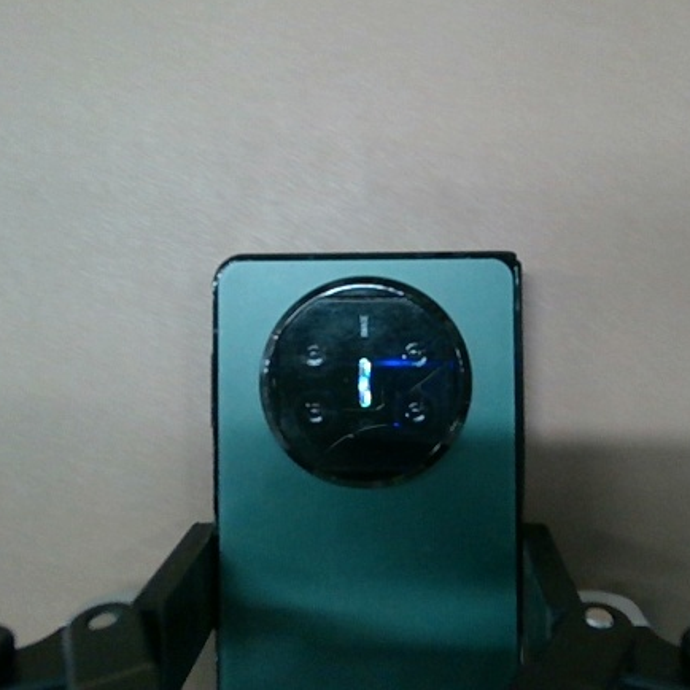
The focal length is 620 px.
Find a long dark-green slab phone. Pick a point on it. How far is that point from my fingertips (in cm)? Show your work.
Where the fingertips would meet: pixel (368, 548), depth ≈ 16.4 cm
Long dark-green slab phone: pixel (368, 371), depth ≈ 13.2 cm
Forward = object depth − fingertip depth = 13.2 − 16.4 = -3.2 cm
Right of the fingertips ≈ 0.2 cm
Down from the fingertips ≈ -5.0 cm
Total distance = √(forward² + right² + down²) = √((-3.2)² + 0.2² + (-5.0)²) = 5.9 cm
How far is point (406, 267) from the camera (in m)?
0.134
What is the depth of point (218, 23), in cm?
16.3
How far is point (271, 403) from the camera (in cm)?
13.3
